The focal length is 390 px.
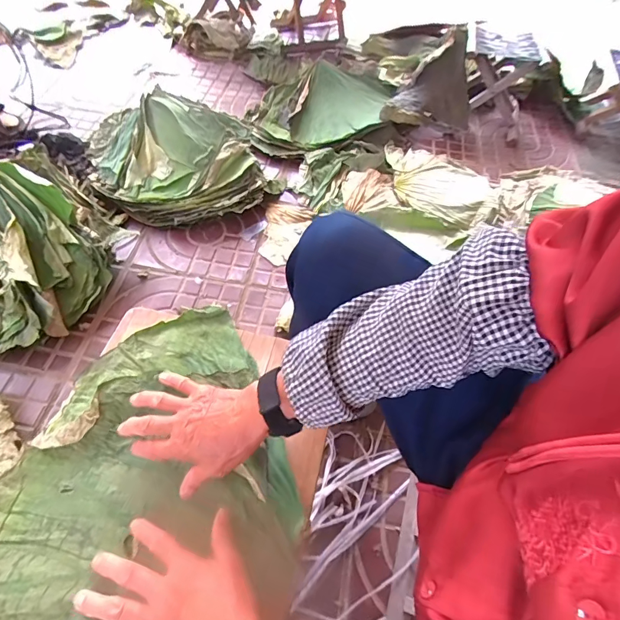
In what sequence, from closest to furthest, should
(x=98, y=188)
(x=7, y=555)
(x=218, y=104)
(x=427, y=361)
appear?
(x=427, y=361)
(x=7, y=555)
(x=98, y=188)
(x=218, y=104)

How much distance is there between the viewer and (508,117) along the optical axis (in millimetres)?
1334

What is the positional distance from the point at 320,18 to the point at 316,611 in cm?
194.7

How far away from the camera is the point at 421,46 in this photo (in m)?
1.319

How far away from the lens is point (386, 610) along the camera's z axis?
2.033 feet

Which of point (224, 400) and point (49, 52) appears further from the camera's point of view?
point (49, 52)

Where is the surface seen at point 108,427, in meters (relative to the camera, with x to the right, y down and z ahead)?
(-0.241, 0.140, 0.466)

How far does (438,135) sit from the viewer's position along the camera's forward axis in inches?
52.29

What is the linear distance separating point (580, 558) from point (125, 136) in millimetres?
1195

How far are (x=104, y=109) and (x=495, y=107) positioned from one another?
4.396ft

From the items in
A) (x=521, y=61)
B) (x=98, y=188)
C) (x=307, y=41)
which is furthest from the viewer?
(x=307, y=41)

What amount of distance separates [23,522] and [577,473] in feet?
1.666

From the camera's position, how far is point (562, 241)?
25.1 centimetres

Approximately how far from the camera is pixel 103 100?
1375mm

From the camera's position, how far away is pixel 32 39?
1.438 metres

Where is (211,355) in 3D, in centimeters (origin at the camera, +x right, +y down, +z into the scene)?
(-14.0, 6.4, 55.4)

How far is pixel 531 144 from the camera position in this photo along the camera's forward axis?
4.269ft

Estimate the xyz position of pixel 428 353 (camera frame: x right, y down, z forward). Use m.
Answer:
(0.098, 0.036, 0.323)

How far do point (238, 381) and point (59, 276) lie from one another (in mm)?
571

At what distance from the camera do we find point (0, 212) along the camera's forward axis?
2.694 feet

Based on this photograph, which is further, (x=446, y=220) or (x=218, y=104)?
(x=218, y=104)

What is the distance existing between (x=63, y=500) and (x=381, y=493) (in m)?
0.509
